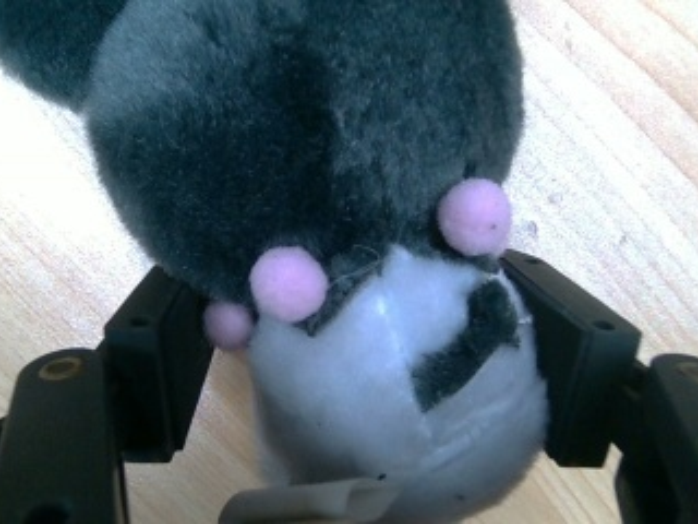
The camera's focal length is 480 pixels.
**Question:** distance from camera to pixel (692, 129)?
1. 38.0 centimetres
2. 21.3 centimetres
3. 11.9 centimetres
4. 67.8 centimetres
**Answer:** 3. 11.9 centimetres

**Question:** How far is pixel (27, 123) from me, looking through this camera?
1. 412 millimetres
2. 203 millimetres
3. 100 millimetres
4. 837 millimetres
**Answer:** 3. 100 millimetres

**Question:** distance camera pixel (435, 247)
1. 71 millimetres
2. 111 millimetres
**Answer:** 1. 71 millimetres

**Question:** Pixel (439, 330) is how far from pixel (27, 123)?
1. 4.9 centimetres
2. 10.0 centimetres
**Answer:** 2. 10.0 centimetres

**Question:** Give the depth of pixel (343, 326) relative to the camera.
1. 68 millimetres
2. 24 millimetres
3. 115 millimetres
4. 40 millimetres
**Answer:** 1. 68 millimetres

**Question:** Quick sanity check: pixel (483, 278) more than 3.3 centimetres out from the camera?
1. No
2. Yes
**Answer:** 2. Yes

